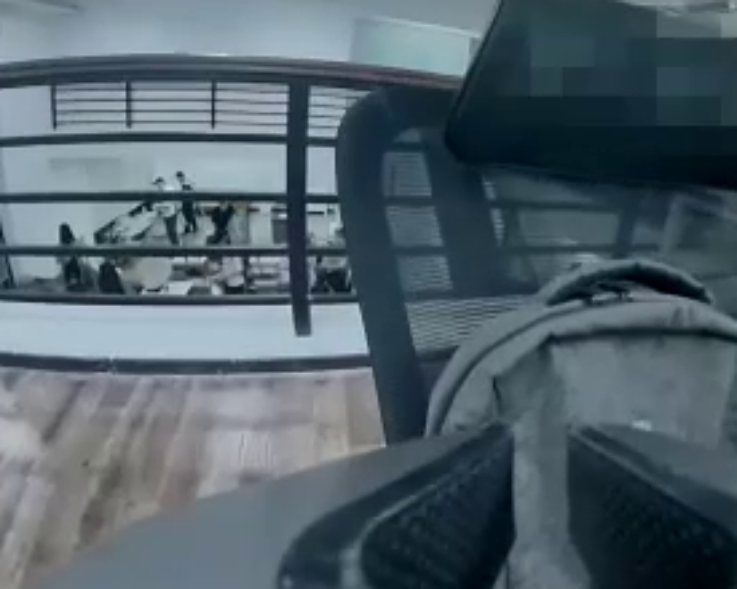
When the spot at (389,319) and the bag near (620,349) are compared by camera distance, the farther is the spot at (389,319).
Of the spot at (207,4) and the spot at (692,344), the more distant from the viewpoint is the spot at (207,4).
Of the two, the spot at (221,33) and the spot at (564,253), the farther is the spot at (221,33).
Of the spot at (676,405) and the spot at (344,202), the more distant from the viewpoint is the spot at (344,202).
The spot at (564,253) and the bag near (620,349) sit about 12 cm from each other.
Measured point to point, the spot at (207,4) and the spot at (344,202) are 725 cm apart.
